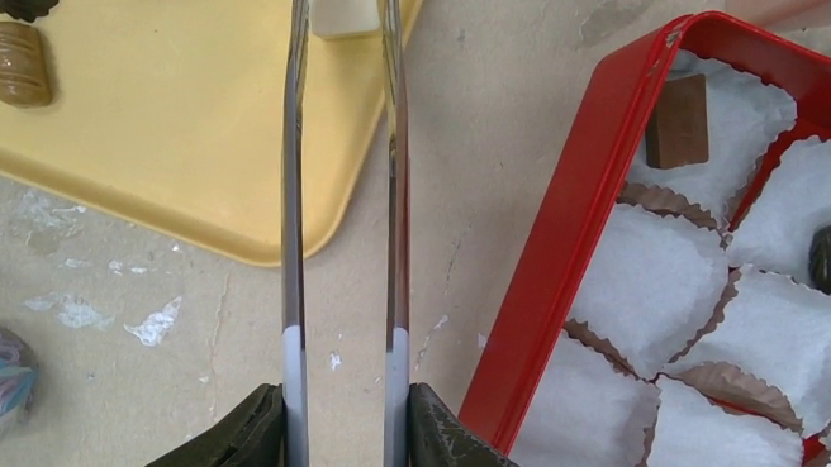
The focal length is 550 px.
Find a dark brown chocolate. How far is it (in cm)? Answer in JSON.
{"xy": [675, 133], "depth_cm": 22.8}
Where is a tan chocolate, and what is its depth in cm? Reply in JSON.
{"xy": [12, 38], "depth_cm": 21.5}
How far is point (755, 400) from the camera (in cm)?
25.3
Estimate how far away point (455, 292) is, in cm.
25.9
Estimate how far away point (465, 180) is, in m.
0.25
